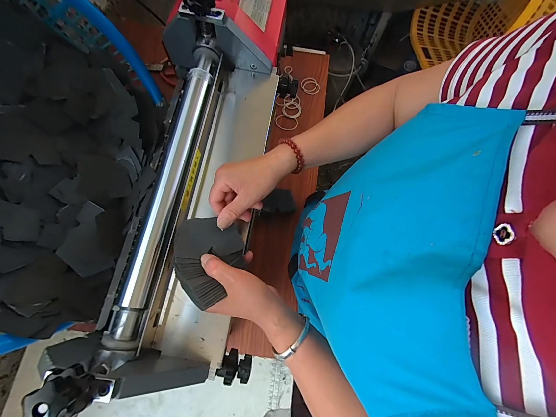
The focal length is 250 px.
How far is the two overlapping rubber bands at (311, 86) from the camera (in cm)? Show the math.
Edge pixels: (300, 86), (320, 86)
True size ≈ 5.7 cm
Apparent size = 320 - 300 = 20 px
Distance from the camera = focal length × true size / apparent size = 250 × 5.7 / 20 = 71.2 cm
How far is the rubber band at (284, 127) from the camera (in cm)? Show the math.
Edge pixels: (274, 119), (297, 126)
True size ≈ 6.5 cm
Apparent size = √((297 - 274)² + (126 - 119)²) = 24 px
Distance from the camera = focal length × true size / apparent size = 250 × 6.5 / 24 = 67.7 cm
